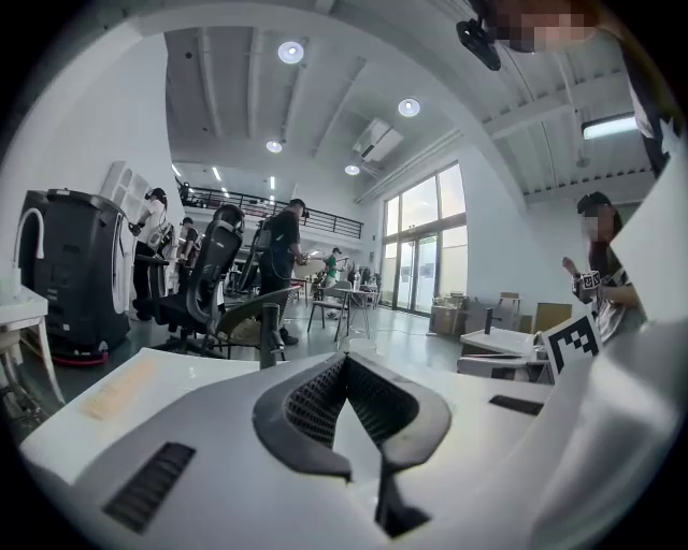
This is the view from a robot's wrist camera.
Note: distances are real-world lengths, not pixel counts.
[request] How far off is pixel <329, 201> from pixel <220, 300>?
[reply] about 626 centimetres
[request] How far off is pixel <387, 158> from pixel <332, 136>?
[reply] about 208 centimetres
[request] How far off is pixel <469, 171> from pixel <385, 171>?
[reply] about 313 centimetres
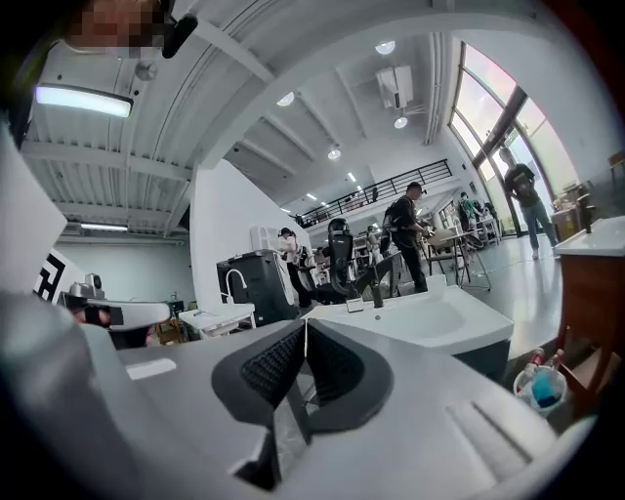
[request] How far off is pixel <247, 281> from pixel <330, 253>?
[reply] about 102 centimetres
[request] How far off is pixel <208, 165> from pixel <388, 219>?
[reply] about 267 centimetres
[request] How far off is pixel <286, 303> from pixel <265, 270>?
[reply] about 53 centimetres
